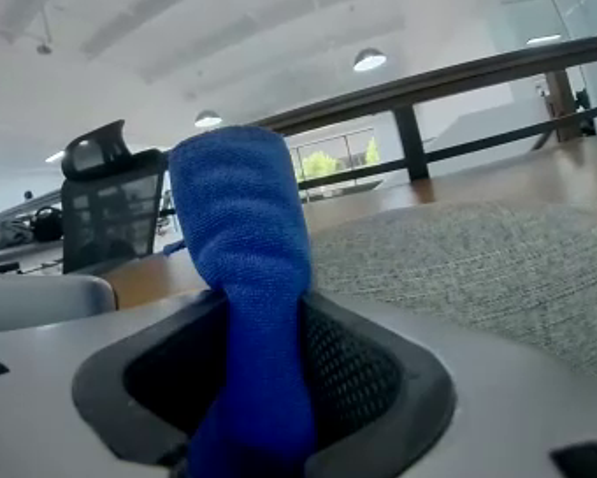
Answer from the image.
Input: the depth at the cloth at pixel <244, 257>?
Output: About 0.10 metres
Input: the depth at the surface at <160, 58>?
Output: About 3.49 metres
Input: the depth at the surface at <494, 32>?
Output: About 2.03 metres
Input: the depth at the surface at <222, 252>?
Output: About 0.10 metres
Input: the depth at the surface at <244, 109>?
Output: About 5.97 metres
